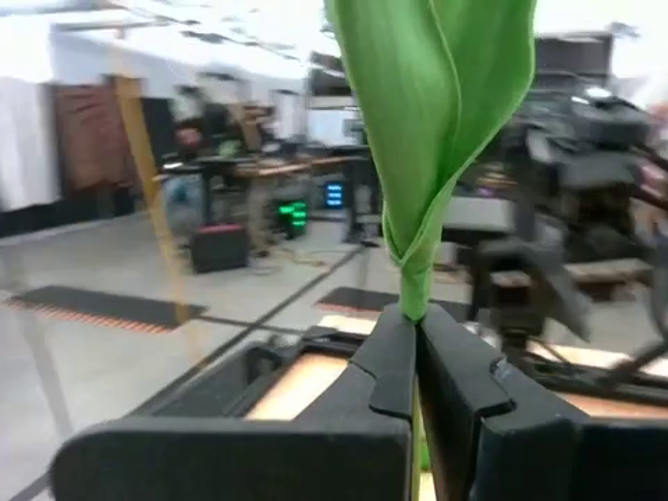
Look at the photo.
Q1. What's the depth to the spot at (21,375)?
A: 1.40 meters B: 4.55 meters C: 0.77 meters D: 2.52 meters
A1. D

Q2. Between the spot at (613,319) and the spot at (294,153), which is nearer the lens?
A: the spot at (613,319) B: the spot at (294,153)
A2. A

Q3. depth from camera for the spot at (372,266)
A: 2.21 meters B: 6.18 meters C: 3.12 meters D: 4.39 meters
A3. D

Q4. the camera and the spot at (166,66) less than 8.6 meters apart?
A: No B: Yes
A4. B

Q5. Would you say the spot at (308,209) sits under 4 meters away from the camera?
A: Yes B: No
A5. B

